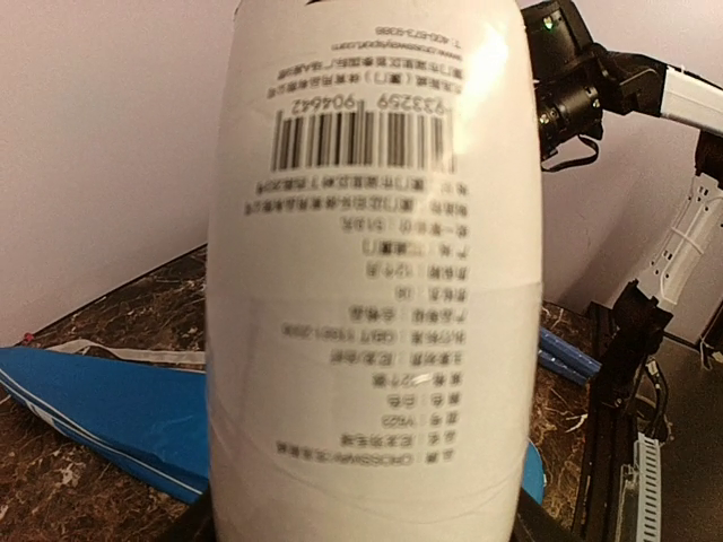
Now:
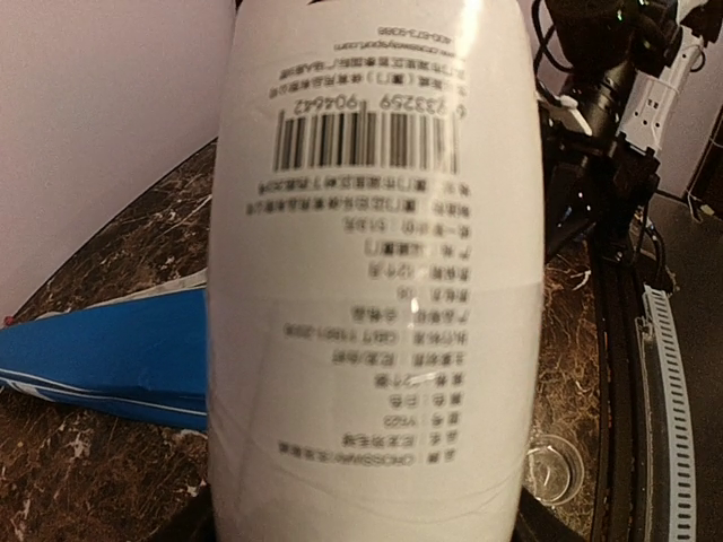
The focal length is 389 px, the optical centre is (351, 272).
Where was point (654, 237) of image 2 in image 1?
[658, 385]
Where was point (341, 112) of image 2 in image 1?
moved
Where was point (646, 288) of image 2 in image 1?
[640, 436]
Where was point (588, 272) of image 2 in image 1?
[584, 416]
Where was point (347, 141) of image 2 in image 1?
moved
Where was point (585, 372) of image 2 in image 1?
[560, 512]
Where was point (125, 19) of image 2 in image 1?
[199, 89]
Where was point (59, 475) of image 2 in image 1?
[42, 494]
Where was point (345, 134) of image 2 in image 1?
moved
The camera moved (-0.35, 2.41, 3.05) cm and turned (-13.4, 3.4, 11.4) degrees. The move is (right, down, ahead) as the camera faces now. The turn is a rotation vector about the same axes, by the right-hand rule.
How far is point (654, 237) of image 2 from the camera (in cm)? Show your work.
In image 1: (658, 385)
Lens distortion: too large to triangulate
Depth by eye ~ 47.6 cm
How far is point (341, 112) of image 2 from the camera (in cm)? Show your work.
In image 1: it moved, so can't triangulate
Depth by eye ~ 4.3 cm
